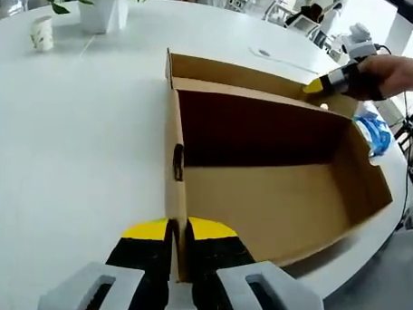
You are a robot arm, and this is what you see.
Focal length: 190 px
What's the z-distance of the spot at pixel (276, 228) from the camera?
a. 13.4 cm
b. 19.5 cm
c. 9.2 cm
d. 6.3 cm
b. 19.5 cm
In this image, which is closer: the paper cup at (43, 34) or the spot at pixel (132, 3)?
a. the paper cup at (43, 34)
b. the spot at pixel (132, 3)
a. the paper cup at (43, 34)
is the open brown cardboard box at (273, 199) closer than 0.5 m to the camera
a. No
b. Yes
b. Yes
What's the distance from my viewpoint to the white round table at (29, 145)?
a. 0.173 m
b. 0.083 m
a. 0.173 m
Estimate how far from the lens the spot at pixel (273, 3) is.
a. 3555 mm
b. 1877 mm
b. 1877 mm
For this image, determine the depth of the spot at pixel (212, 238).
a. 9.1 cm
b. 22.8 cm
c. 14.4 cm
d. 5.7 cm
a. 9.1 cm
